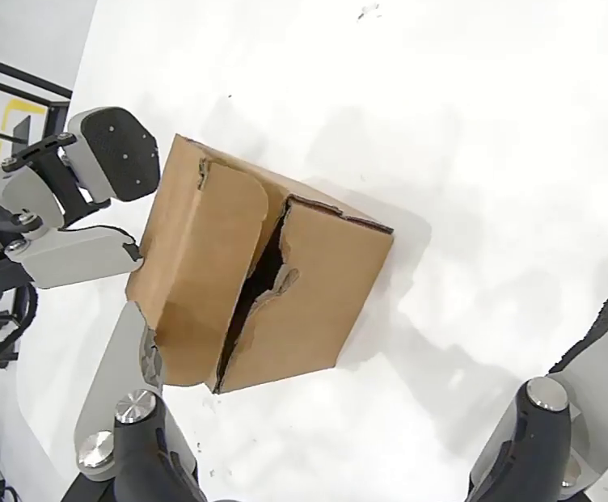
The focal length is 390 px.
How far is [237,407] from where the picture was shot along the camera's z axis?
0.849 ft

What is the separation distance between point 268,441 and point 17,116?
9.637 ft

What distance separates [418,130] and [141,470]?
0.601 feet

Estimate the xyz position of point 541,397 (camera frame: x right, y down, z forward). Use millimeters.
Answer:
(49, 32, 75)

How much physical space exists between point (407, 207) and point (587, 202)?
0.271 feet

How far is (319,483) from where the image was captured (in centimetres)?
20.9

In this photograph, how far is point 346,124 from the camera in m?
0.229

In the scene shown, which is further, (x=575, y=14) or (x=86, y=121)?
(x=86, y=121)

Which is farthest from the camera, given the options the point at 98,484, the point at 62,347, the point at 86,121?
the point at 62,347

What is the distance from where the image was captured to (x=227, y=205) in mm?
148

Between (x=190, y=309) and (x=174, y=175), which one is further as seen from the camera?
(x=174, y=175)

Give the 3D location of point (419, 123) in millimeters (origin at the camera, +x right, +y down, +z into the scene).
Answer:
(55, -64, 199)

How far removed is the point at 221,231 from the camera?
0.494 ft

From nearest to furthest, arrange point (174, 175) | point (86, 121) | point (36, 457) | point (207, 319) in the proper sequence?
point (207, 319)
point (174, 175)
point (86, 121)
point (36, 457)

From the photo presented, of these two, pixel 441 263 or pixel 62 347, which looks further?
pixel 62 347

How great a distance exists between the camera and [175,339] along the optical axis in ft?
0.491

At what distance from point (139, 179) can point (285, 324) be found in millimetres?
163

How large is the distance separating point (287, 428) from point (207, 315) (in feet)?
0.384

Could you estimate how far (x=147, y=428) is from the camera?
0.274 ft

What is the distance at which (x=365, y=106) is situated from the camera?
222 millimetres

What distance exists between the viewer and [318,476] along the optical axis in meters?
0.211

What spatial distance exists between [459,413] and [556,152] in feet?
0.407

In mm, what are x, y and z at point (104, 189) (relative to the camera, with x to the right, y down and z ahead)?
(-129, -36, 264)
